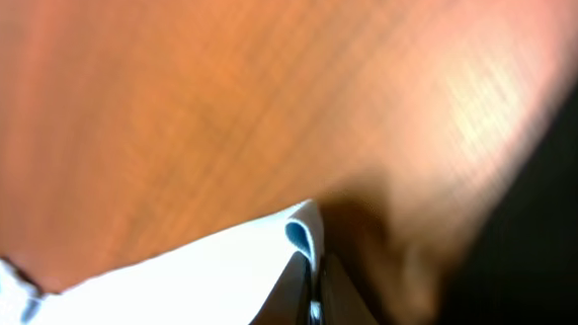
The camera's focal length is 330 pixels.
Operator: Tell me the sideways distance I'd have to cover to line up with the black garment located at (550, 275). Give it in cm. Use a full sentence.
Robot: The left/right displacement of the black garment located at (550, 275) relative to the tool tip is 6.0 centimetres to the right.
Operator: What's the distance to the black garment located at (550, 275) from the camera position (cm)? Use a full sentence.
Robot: The distance between the camera and the black garment located at (550, 275) comes out to 8.3 centimetres.
